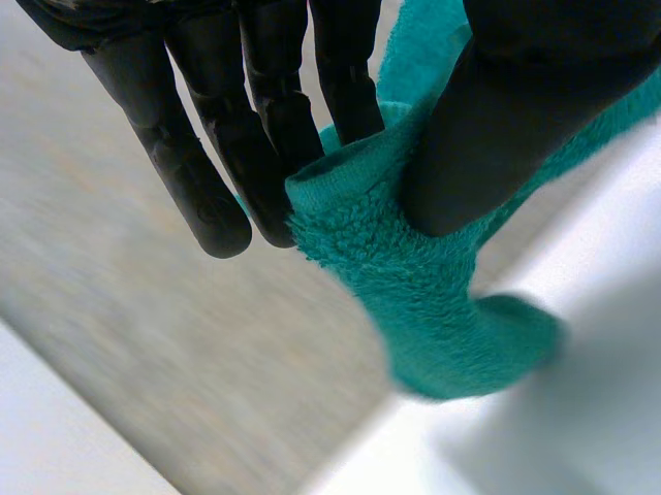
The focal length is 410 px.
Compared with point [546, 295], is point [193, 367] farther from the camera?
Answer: Yes
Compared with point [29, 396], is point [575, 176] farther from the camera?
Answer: Yes
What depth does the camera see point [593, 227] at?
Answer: Around 54.4 cm.
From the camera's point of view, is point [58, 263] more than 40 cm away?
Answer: Yes
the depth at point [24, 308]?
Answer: Its depth is about 58.5 cm.
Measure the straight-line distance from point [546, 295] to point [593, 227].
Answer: Around 12.0 cm, point to point.
